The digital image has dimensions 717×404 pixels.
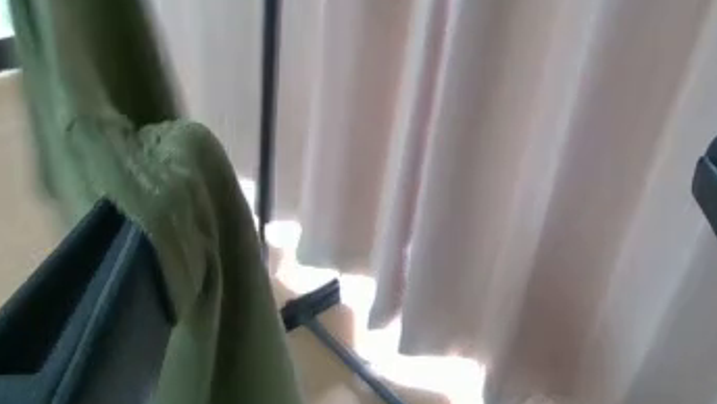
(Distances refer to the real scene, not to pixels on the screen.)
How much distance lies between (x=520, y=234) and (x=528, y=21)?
0.29 m

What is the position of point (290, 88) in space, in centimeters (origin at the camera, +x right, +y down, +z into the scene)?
(-10.6, -18.5, 111.9)

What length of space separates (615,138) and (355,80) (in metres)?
0.43

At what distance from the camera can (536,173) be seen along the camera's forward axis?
0.83 m

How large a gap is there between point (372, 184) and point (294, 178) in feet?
0.56

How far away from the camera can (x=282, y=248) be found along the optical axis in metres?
1.37

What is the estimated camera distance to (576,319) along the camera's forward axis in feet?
2.91

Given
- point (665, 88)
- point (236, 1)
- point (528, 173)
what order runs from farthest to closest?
1. point (236, 1)
2. point (528, 173)
3. point (665, 88)

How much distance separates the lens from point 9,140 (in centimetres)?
163.5

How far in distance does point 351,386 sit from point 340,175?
0.35 meters

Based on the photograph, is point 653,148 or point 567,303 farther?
point 567,303

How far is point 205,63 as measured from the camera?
4.186 feet

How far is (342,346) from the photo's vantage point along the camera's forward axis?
47.52 inches

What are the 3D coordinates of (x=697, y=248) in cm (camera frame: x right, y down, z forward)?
(36.1, 5.0, 69.5)

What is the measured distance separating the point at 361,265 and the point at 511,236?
0.40 meters

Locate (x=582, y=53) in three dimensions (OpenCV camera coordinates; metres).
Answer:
(0.242, -0.160, 0.709)

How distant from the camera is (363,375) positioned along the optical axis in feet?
3.80

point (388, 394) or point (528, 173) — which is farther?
point (388, 394)

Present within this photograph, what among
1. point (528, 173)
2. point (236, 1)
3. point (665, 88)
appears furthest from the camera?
point (236, 1)

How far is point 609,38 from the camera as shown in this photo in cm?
68.1

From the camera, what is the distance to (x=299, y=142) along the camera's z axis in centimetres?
118.1

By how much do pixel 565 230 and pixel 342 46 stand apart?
1.389 ft

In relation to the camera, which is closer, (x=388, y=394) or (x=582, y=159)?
(x=582, y=159)
